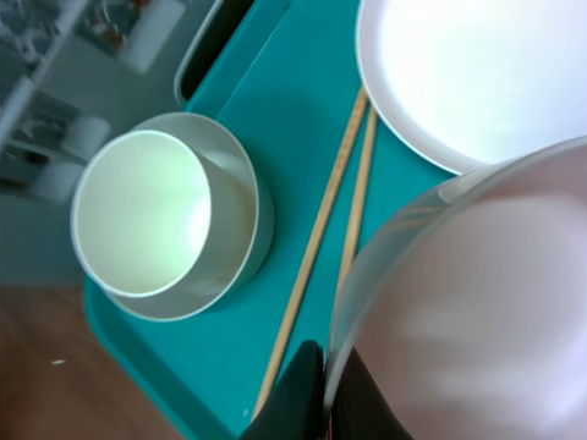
Prompt: Tell me how far it is between the surface at (405, 295) and the surface at (247, 216). Use m. Number only.
Response: 0.112

Prompt: Could you estimate how far the surface at (15, 111) is from the camera, in m? Number only.
Response: 0.212

Prompt: How far does the surface at (577, 331) lie from the point of view of this shot, in m? Number only.
Response: 0.115

